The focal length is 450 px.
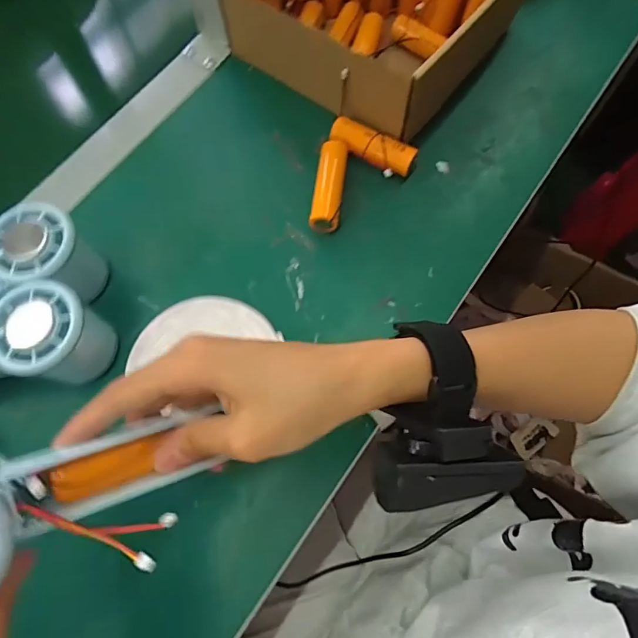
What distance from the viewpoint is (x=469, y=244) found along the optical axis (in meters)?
0.353

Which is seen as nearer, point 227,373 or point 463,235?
point 227,373

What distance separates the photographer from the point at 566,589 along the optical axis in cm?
20.2

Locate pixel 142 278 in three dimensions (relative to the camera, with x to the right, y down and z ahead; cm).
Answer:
(-13.7, -3.1, 35.1)

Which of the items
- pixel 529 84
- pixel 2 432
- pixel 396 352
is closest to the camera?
pixel 396 352

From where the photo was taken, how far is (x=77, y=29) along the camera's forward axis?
64.1cm

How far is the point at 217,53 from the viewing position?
0.426 m

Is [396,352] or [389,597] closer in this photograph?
[396,352]

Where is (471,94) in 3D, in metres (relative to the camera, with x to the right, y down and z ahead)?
(0.138, -0.203, 0.411)

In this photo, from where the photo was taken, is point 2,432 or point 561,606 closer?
point 561,606

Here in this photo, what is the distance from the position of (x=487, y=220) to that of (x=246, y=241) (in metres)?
0.193

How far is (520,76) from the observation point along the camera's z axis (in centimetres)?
42.3

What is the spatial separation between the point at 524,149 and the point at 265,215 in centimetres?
22.8

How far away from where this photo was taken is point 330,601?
0.400 metres

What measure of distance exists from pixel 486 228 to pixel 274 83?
23.0 centimetres

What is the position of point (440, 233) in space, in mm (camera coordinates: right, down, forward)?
(96, -67, 357)

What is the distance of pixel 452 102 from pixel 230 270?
0.247 m

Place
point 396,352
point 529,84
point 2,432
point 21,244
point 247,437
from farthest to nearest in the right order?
point 529,84 → point 2,432 → point 21,244 → point 396,352 → point 247,437

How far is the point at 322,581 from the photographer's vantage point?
40.9cm

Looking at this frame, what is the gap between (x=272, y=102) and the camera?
0.407 meters

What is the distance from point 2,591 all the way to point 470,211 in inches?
14.35

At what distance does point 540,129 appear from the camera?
395mm

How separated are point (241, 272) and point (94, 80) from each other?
570 millimetres
